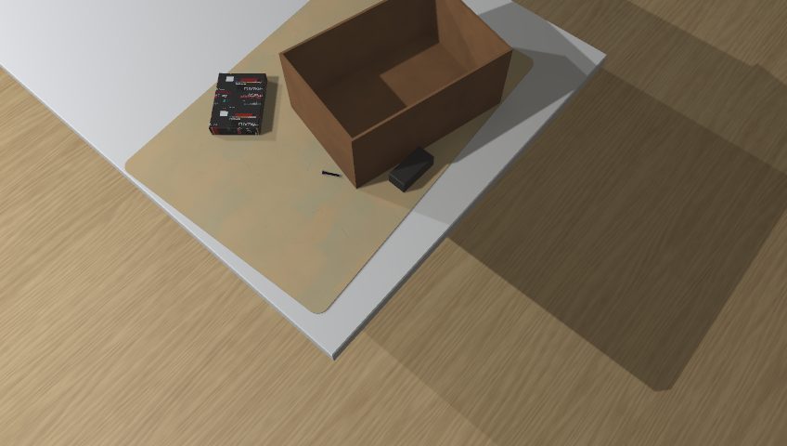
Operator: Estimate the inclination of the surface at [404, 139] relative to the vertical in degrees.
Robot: approximately 0 degrees
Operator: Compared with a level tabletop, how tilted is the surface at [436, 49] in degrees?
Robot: approximately 1 degree
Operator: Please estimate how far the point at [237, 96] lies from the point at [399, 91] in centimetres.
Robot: approximately 27 cm
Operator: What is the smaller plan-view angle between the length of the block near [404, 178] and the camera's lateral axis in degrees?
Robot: approximately 47 degrees
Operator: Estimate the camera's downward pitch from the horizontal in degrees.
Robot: approximately 62 degrees
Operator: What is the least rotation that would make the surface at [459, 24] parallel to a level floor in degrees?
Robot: approximately 90 degrees
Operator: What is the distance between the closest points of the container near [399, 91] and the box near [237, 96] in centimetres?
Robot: approximately 5 cm
